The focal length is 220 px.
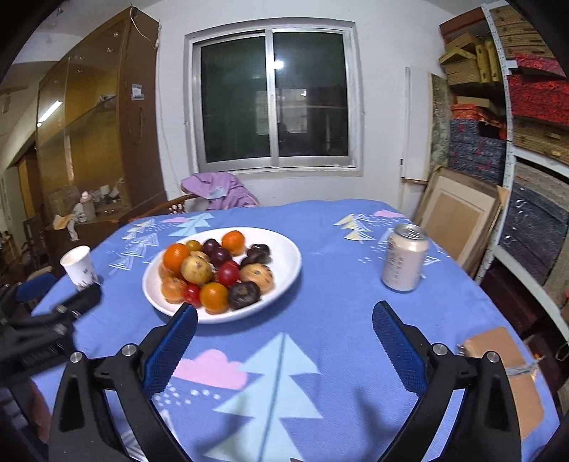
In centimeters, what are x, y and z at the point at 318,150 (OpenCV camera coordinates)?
(22.4, -64.4, 143.1)

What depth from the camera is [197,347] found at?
8.92 inches

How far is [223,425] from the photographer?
0.469 ft

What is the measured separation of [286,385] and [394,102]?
157.1 centimetres

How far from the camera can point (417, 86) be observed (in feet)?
3.206

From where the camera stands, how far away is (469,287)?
10.54 inches

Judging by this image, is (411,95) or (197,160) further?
(197,160)

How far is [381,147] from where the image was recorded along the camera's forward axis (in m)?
1.264

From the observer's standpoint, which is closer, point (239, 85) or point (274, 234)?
point (274, 234)

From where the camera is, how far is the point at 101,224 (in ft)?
2.989

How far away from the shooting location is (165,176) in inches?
53.91

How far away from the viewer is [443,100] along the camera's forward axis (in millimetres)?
983

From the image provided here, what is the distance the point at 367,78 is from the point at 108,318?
1640 mm

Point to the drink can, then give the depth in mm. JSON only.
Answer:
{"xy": [405, 261], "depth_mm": 272}

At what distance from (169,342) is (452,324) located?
1.049ft

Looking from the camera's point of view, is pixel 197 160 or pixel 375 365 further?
pixel 197 160

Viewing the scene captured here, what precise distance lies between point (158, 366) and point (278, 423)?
151 millimetres

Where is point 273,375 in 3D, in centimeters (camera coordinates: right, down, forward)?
(-1.3, 13.8, 19.7)
